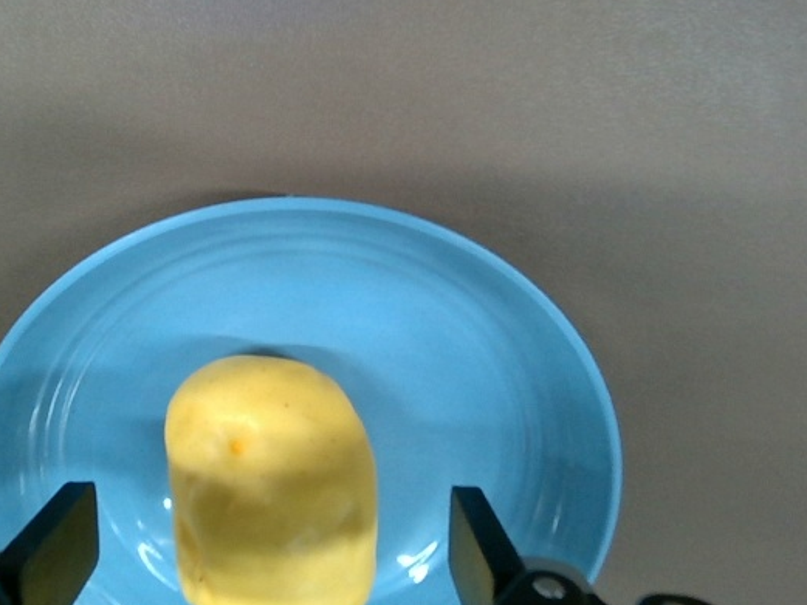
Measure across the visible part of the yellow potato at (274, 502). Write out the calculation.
Real size ≈ 5.6 cm
Edges: (173, 512), (376, 493)
Size in pixels = √((376 - 173)² + (512 - 493)²) = 204 px
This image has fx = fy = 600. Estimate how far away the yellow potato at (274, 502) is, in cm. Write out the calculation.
Distance = focal length × real size / size in pixels = 600 × 5.6 / 204 = 16.5 cm
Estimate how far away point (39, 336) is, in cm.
16.5
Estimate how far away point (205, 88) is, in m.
0.163
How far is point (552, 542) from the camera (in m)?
0.192
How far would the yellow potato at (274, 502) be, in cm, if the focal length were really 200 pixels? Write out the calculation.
Distance = focal length × real size / size in pixels = 200 × 5.6 / 204 = 5.5 cm
